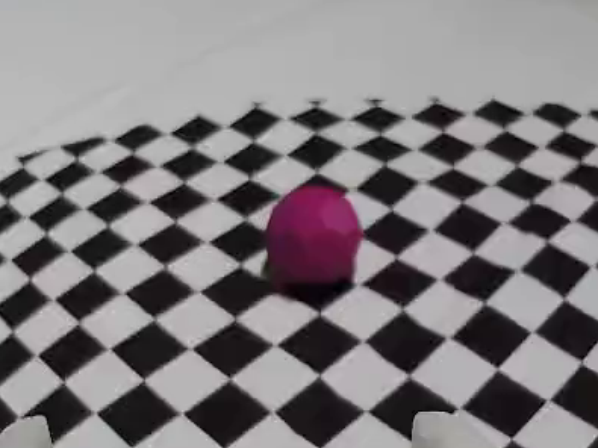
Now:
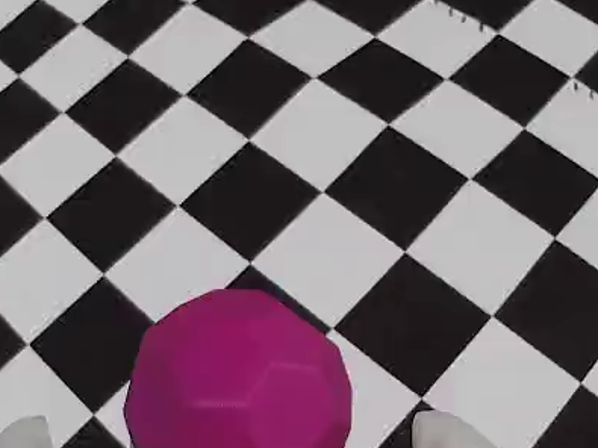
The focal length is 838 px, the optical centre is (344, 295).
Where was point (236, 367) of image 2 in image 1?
[317, 199]
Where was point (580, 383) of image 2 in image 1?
[473, 252]
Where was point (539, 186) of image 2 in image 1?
[457, 187]
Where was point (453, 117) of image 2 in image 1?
[417, 164]
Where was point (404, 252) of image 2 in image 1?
[391, 209]
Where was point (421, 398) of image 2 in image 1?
[396, 256]
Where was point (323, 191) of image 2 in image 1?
[353, 190]
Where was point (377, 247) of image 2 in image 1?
[378, 208]
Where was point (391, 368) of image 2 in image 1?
[383, 247]
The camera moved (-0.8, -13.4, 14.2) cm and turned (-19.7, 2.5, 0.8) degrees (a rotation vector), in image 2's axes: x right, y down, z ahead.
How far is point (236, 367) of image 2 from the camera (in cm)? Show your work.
Same point in image 1: (317, 199)
Lens distortion: small
With the camera's turn undone = (317, 199) rotated by (19.7, -2.5, -0.8) degrees = (271, -118)
Disparity in y = -118 − 367 = -485 px
Pixels from centre = -118 − 295 = -413 px
Depth = (focal length × move down − pixels from centre × move ahead) / disparity = (838 × (-13.4) − (-413) × 14.2) / (-485) = (-11229.2 − (-5864.6)) / (-485) = -5364.6 / (-485) = 11.1 cm
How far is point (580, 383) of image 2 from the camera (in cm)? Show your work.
Same point in image 1: (473, 252)
Lens distortion: too large to triangulate
Depth ≈ 14.0 cm
